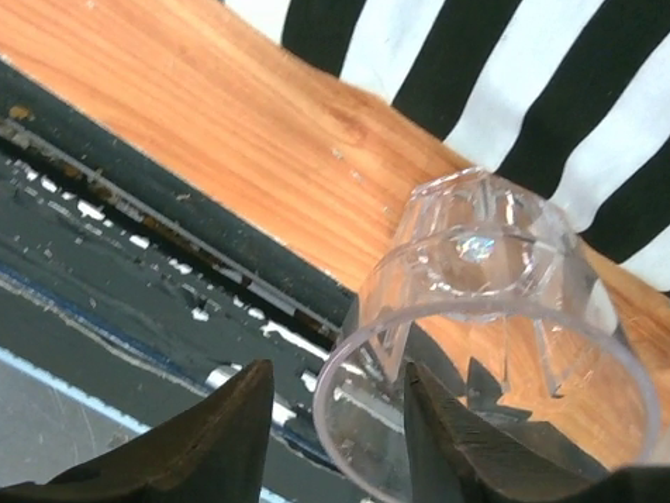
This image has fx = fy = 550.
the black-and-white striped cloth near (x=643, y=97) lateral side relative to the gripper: right
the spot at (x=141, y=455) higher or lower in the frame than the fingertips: lower
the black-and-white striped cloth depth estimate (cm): 15.5
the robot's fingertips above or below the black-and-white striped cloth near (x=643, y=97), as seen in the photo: below
